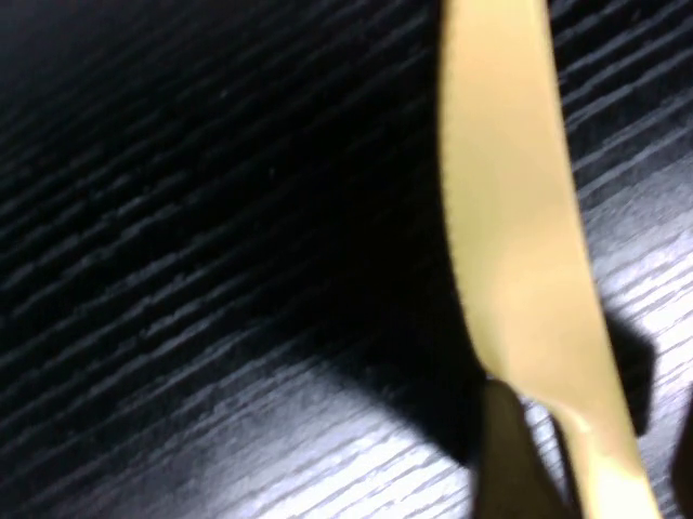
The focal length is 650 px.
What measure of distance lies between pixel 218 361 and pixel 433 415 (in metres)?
0.040

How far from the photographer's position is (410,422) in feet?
0.384

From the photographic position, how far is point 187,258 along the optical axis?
4.07 inches

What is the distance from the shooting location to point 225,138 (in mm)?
100

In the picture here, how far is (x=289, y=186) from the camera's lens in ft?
0.338

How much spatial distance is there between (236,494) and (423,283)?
0.165 feet

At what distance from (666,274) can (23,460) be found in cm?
11.4

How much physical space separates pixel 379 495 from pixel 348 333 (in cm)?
3.3

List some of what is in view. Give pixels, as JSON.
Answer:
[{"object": "knife", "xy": [519, 261]}]

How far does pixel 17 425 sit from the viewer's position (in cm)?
10.7

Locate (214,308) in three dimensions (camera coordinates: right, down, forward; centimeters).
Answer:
(-2.2, 0.8, 10.6)

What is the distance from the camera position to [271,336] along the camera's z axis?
109mm

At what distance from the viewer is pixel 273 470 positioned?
0.116m

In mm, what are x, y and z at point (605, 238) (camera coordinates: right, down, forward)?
(44, -4, 111)

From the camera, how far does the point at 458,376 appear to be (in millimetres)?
116
